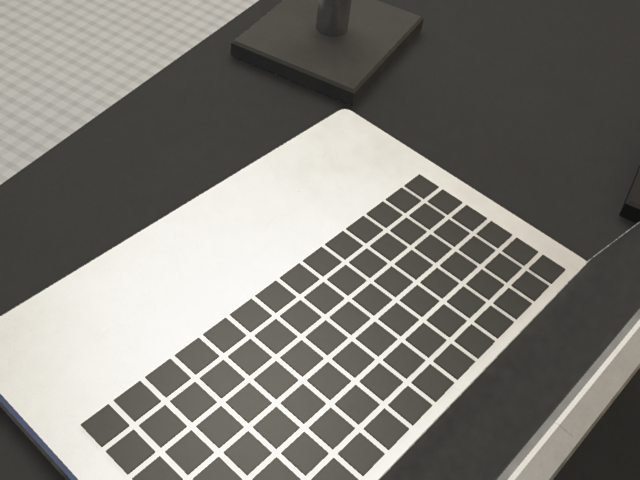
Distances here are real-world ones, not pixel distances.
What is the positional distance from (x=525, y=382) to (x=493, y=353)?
0.150 m

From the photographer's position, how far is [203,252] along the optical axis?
0.452 meters

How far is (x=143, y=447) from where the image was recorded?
36.6 centimetres

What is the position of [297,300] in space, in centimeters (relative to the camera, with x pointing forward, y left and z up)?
(43.5, 1.2, -3.3)

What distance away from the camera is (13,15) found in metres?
2.102

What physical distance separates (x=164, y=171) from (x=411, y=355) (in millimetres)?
206

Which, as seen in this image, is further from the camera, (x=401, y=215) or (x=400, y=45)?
(x=400, y=45)

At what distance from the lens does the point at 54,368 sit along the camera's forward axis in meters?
0.391

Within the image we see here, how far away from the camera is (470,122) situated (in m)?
0.579

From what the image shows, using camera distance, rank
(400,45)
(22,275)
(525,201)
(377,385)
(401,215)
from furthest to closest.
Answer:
(400,45) > (525,201) > (401,215) > (22,275) > (377,385)

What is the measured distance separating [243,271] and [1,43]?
1.821 meters

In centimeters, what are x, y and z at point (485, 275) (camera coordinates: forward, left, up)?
(46.0, -9.6, -2.1)

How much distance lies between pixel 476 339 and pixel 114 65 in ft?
5.748

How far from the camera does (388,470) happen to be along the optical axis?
0.360 m

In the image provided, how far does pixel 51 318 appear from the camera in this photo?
0.411m

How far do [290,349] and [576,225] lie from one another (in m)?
0.221

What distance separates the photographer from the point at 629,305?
24.7cm

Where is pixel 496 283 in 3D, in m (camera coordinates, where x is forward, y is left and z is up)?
(0.456, -0.102, -0.025)

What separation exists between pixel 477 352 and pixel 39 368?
8.85 inches

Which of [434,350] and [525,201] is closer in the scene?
[434,350]

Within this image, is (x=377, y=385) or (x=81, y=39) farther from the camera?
(x=81, y=39)

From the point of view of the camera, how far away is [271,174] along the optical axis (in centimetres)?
50.2

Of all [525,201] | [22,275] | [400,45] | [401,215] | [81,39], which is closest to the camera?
[22,275]
